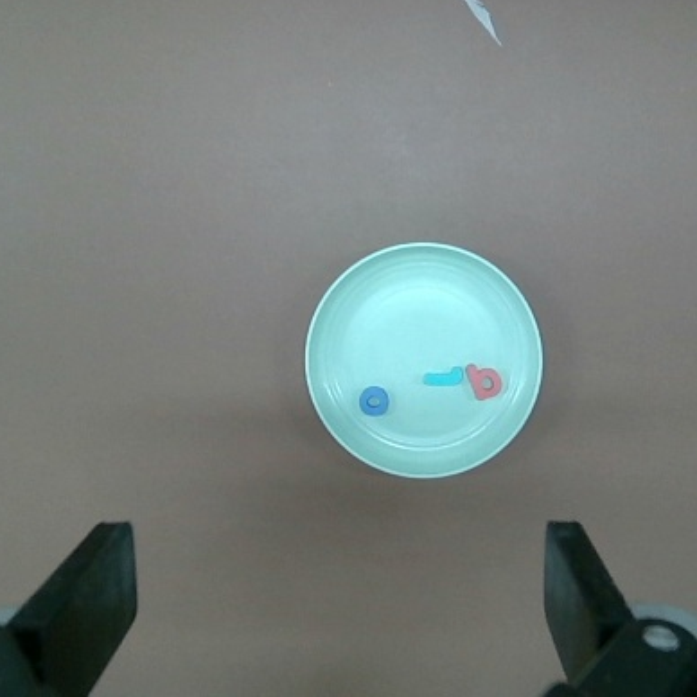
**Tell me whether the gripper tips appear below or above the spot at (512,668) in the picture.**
above

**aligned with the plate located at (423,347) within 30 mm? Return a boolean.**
false

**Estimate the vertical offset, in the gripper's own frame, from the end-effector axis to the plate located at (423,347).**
39 mm down

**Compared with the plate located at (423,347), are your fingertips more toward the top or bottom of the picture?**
bottom

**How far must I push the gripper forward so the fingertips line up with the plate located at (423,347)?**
~434 mm

